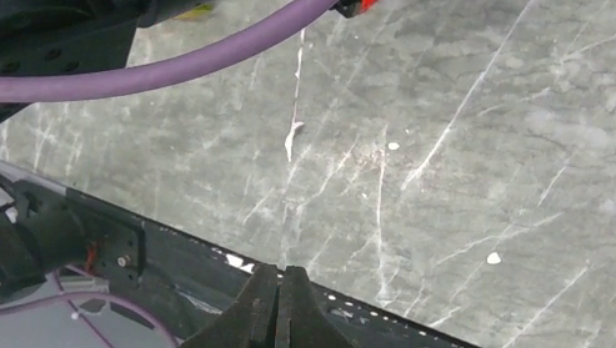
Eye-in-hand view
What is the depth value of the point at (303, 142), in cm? 43.4 cm or so.
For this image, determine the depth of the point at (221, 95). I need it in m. About 0.462 m from the camera.
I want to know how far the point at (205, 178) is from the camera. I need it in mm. Around 494 mm.
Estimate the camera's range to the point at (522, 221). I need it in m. Looks like 0.366 m.
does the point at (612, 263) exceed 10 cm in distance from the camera yes
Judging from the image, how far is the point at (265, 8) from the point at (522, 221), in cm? I get 24.6 cm.
